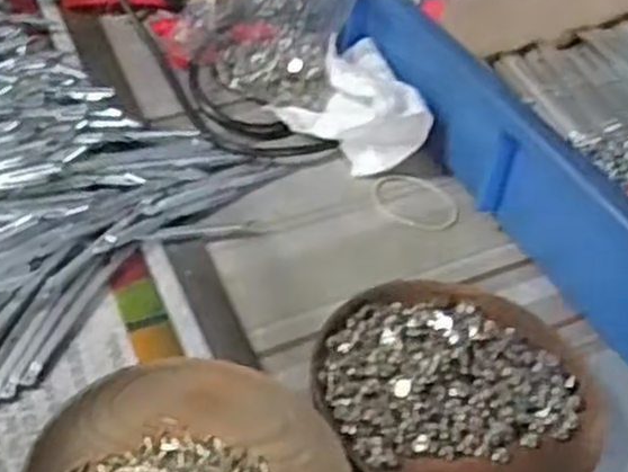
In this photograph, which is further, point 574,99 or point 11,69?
point 574,99

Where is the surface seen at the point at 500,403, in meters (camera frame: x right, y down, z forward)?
(0.075, 0.068, 0.372)

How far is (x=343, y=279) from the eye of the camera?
43.7 cm

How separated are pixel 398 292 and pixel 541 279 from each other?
3.11 inches

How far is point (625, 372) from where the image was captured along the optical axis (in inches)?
16.03

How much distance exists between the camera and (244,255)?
438mm

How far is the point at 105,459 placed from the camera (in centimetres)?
33.2

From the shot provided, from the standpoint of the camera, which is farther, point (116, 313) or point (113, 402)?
point (116, 313)

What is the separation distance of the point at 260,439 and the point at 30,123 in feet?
0.670

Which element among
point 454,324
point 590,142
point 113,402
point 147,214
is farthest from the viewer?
point 590,142

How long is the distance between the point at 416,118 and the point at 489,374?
0.162 m

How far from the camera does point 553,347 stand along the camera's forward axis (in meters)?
0.401

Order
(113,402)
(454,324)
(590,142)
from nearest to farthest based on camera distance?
(113,402) < (454,324) < (590,142)

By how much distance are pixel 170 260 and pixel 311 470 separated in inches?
5.23

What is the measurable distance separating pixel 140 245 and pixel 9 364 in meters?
0.089

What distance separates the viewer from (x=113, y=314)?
394 mm

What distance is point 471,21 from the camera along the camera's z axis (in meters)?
0.504

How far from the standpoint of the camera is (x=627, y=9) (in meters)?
0.569

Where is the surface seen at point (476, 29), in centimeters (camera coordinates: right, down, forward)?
(9.3, -11.8, 50.9)

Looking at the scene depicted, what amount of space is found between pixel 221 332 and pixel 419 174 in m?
0.163

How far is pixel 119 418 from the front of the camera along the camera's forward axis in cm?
34.5

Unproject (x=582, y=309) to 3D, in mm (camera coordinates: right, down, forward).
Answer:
(125, 34, 428)

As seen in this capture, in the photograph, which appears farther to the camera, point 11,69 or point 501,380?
point 11,69
